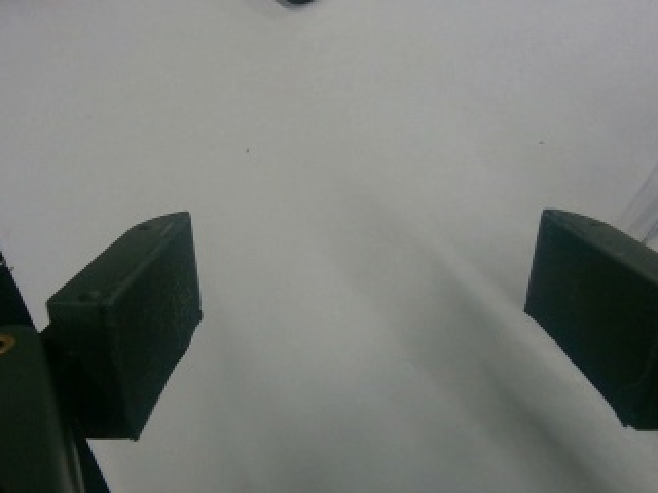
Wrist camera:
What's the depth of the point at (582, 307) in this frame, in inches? It's 3.4 in away.
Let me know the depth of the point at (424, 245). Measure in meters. About 0.149 m.
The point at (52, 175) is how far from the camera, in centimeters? The point at (52, 175) sits about 21.5 cm away.
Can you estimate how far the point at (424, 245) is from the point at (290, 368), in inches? It comes to 2.4 in.
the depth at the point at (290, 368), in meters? I'd estimate 0.147 m.
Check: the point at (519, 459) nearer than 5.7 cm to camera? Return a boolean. False
